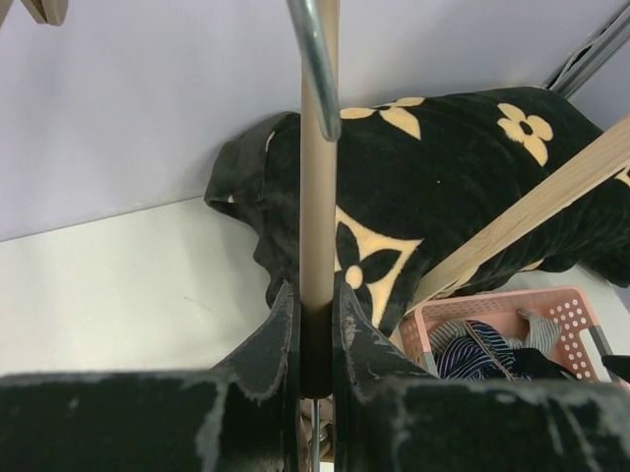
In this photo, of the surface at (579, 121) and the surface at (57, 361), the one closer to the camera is the surface at (57, 361).
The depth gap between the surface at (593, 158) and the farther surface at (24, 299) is 24.7 cm.
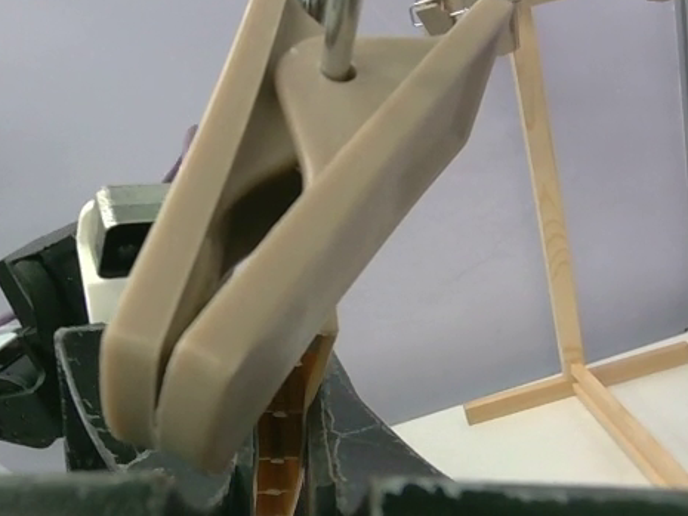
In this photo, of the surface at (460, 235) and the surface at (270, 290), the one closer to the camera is the surface at (270, 290).
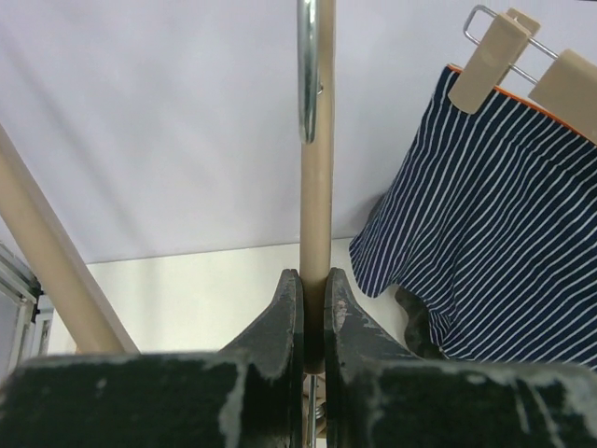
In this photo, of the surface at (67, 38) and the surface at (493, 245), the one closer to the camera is the surface at (493, 245).
